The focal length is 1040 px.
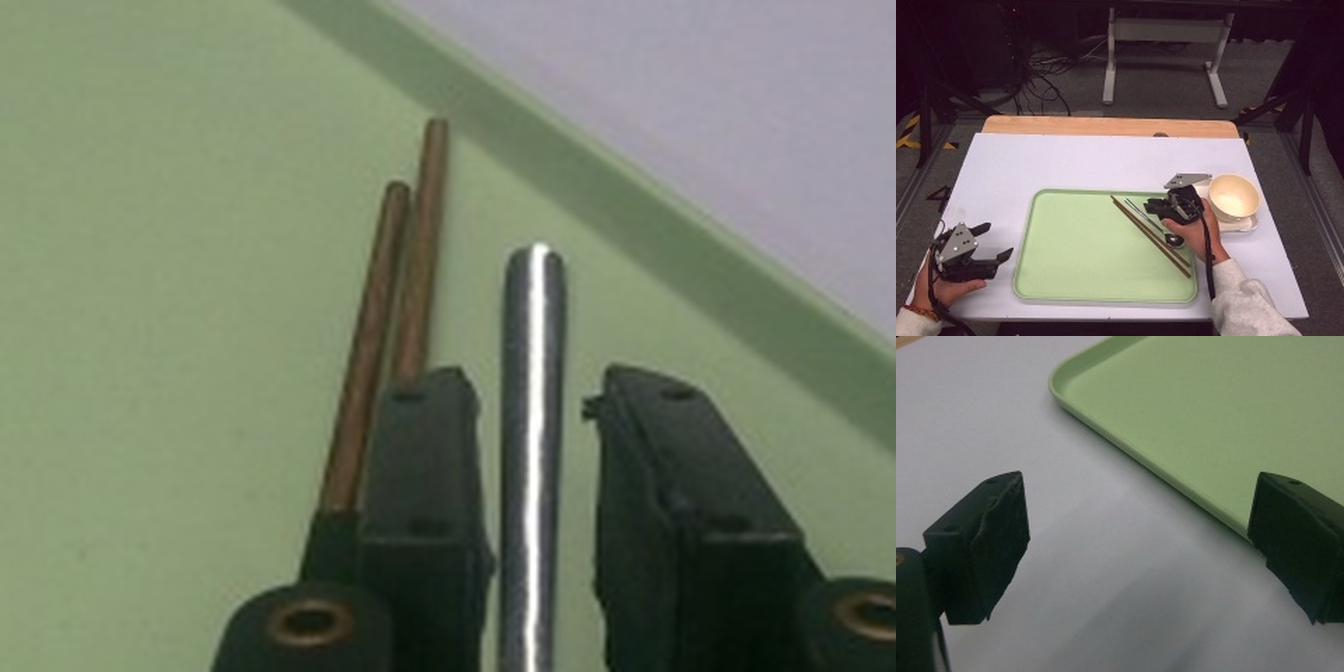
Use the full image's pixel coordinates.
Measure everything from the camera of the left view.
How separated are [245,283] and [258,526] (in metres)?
0.049

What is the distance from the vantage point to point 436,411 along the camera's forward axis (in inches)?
3.73

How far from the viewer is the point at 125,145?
213 mm

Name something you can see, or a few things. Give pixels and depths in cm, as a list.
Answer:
- chopsticks (383, 321): 17.6 cm

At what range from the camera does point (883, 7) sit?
21.0cm

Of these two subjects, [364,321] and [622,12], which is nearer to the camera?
[364,321]

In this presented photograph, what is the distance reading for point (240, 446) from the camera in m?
0.168

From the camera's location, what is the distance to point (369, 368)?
0.170 metres

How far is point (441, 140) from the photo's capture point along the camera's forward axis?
19.7 cm

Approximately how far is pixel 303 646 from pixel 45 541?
11.1 centimetres

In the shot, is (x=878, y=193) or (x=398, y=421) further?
(x=878, y=193)

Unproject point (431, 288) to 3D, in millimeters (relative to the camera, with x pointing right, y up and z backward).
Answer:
(-3, 8, -180)

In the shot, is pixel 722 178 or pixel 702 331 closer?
pixel 702 331

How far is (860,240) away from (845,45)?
49 mm

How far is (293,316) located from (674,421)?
0.102 metres

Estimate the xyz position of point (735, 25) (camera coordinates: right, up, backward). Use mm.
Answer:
(58, 62, -212)

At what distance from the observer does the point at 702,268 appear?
0.168m

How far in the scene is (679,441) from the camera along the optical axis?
0.088m
